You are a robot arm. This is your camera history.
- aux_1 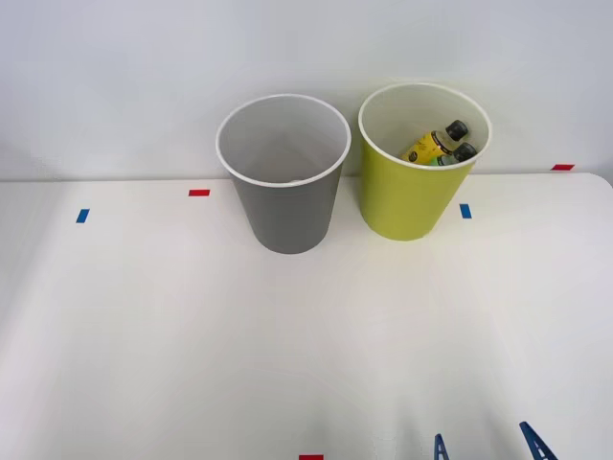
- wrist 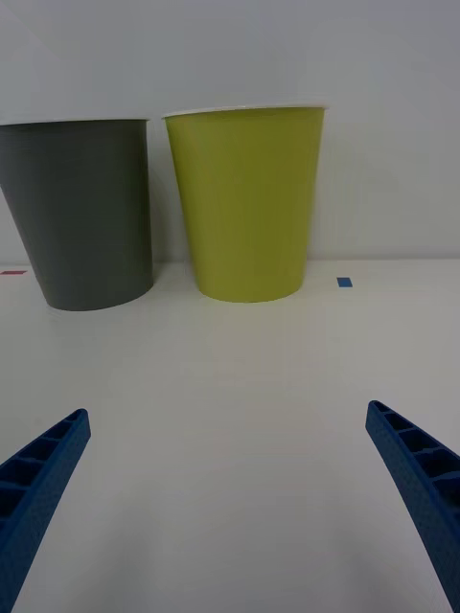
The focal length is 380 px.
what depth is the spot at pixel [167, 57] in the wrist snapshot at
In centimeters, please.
51.9 centimeters, roughly.
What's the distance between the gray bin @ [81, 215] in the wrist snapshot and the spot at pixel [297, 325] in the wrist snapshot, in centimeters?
About 28.3 centimeters apart.
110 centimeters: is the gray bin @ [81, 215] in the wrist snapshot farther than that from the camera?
Nope
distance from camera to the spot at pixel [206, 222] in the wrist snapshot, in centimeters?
Around 46.2 centimeters.
